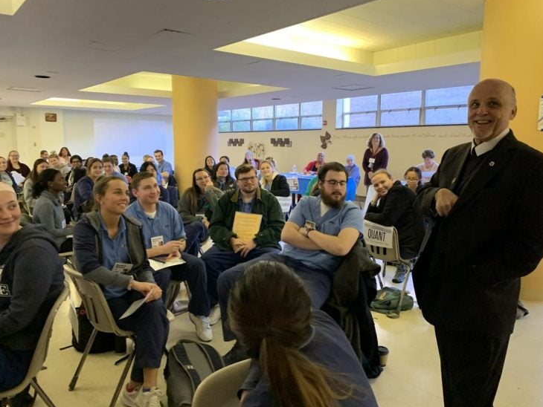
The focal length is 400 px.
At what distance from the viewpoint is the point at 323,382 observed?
0.83 metres

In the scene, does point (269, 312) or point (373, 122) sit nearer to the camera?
point (269, 312)

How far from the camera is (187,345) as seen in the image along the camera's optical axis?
2297mm

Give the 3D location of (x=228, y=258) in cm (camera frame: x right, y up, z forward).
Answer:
(-35, -45, 321)

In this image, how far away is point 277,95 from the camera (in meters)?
9.04

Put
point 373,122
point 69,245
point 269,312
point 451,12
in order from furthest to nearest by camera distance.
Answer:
1. point 373,122
2. point 451,12
3. point 69,245
4. point 269,312

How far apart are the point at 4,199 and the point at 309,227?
1681 millimetres

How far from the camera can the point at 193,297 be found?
9.83 feet

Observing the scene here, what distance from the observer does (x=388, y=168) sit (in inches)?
384

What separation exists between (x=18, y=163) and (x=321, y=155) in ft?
21.2

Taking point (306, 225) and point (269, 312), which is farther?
point (306, 225)

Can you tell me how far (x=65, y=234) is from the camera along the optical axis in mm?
3584

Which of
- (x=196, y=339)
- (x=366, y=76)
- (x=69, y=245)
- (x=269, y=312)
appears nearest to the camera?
(x=269, y=312)

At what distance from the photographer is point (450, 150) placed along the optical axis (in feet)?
5.58

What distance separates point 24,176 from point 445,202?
919 centimetres

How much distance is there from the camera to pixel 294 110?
12.5m

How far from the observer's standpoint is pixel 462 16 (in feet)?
16.0

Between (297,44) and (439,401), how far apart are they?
506 cm

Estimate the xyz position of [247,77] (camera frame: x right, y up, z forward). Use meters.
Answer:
(-0.40, 2.11, 6.64)

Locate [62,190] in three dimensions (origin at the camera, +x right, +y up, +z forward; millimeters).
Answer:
(-1960, 122, 3733)

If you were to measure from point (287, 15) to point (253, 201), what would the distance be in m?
1.67

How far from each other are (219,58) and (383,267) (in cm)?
335

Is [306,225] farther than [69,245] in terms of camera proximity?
No
